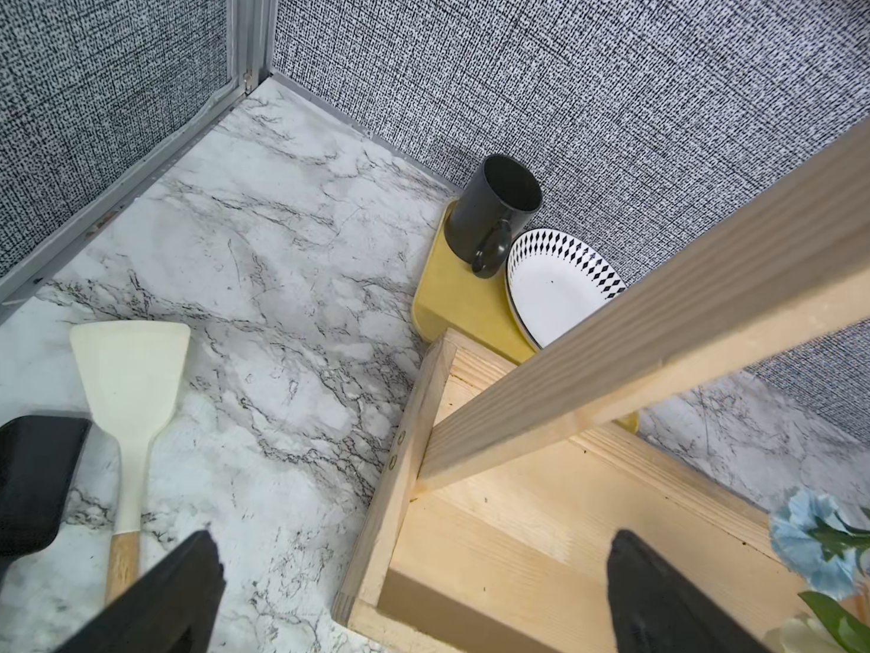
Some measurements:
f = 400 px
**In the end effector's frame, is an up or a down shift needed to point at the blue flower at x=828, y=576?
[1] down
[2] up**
1

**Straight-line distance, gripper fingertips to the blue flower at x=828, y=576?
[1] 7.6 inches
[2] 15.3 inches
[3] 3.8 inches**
2

